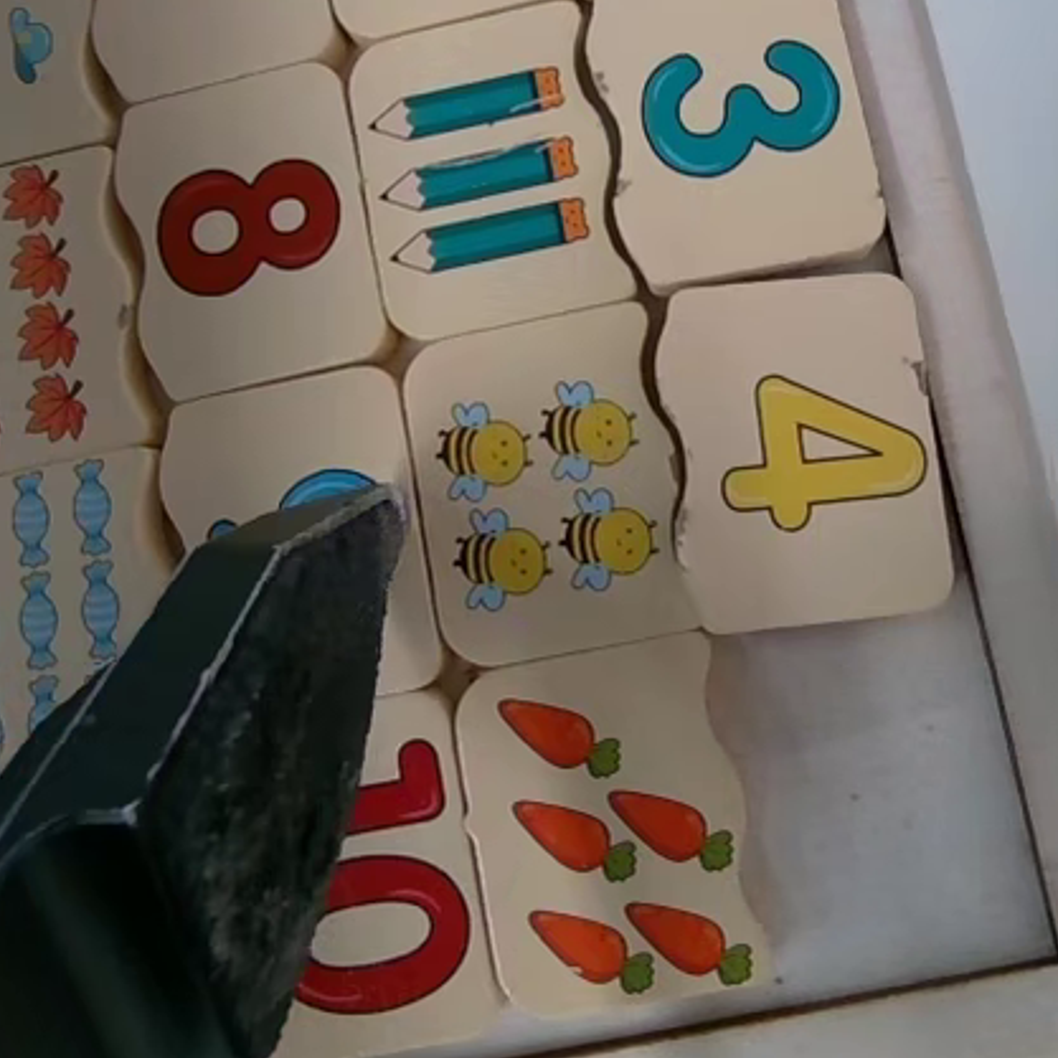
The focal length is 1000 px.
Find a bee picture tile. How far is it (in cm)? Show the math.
Location: (534, 427)
Edge pixels: (521, 326), (575, 651)
Apparent size = √((575 − 521)² + (651 − 326)²) = 329 px
True size ≈ 3.5 cm
Distance = focal length × true size ÷ apparent size = 1000 × 3.5 ÷ 329 = 10.6 cm
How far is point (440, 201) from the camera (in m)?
0.11
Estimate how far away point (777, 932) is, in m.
0.10
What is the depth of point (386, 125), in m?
0.11
